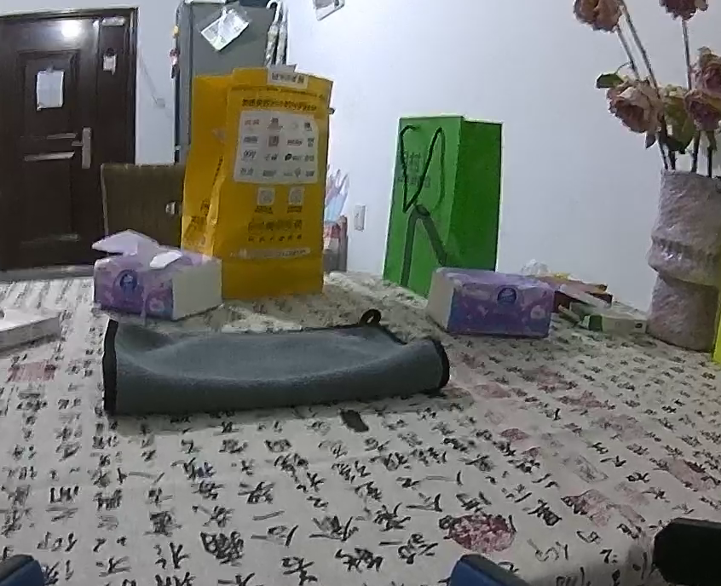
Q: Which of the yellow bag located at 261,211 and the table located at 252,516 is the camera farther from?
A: I'd go with the yellow bag.
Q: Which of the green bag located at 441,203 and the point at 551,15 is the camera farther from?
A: I'd go with the point at 551,15.
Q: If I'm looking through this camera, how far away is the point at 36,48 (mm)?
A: Close to 4264 mm.
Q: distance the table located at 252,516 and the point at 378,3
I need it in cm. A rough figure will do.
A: Roughly 212 cm in a straight line.
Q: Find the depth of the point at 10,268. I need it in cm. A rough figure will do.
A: Roughly 441 cm.
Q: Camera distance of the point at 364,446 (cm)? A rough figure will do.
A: It's about 44 cm away.
